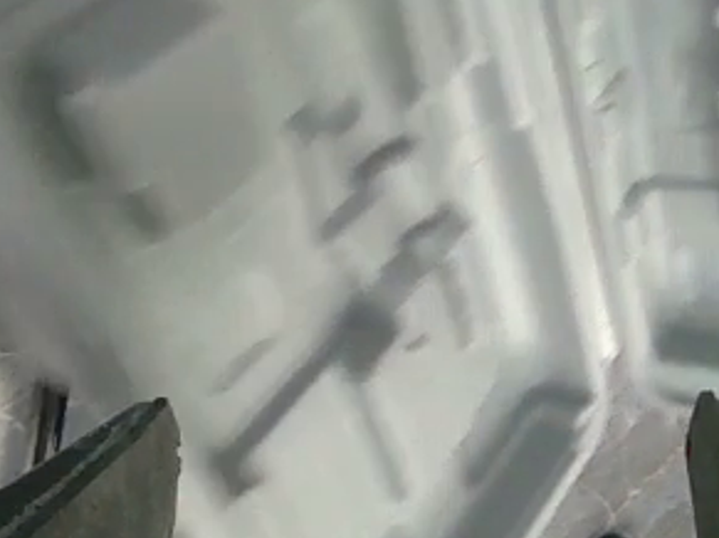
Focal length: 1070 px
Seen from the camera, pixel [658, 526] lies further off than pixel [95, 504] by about 9.9 inches.
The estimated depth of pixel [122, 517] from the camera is 4.8 inches.
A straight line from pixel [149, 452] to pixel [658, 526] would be 10.7 inches long.
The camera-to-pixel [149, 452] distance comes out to 5.3 inches.
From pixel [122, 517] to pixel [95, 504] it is 0.4 inches.
